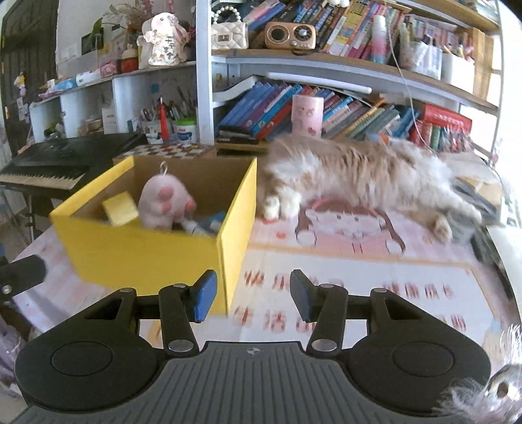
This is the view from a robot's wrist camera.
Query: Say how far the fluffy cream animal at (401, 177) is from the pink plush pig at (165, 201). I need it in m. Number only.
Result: 0.456
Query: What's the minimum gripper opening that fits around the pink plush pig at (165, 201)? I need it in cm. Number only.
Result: 8.6
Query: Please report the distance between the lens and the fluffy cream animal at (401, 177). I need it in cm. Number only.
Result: 44.0
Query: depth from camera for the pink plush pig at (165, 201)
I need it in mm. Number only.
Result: 337
